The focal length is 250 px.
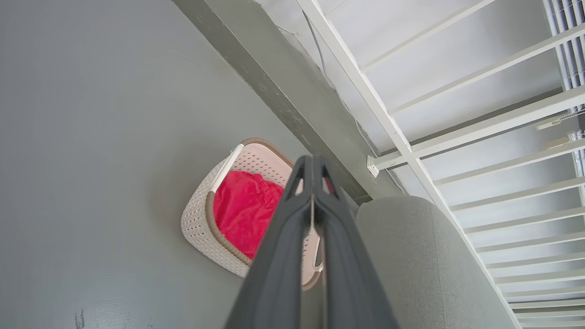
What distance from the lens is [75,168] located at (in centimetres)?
39.5

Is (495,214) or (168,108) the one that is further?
(495,214)

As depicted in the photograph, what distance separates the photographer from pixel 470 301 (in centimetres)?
53.7

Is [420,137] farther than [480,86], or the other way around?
[420,137]

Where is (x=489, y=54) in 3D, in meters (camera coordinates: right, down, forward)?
(0.695, -0.389, 0.814)

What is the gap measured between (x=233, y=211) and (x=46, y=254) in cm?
27.3

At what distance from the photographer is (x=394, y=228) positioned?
2.121ft

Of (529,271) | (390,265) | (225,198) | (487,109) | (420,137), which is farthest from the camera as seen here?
(529,271)

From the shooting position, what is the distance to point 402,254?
58.2 centimetres

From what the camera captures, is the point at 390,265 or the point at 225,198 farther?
the point at 390,265

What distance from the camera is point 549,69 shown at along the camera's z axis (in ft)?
2.562

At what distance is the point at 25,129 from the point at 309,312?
645mm

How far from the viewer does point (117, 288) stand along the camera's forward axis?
0.388 metres

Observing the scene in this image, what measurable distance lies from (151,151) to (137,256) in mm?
189

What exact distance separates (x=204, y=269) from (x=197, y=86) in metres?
0.414

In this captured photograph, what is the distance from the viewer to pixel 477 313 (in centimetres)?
53.1

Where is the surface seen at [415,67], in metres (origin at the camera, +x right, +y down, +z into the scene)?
(0.473, -0.375, 0.923)

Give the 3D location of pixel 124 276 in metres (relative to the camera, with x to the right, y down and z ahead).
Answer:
(-0.261, 0.175, 0.401)

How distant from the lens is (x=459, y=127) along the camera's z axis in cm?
104.2

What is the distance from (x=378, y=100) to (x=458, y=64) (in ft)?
1.196

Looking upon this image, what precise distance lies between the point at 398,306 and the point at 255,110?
0.597 meters

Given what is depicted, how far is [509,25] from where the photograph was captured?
73.8 cm

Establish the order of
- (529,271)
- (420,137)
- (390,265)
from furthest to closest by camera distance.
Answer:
(529,271) → (420,137) → (390,265)
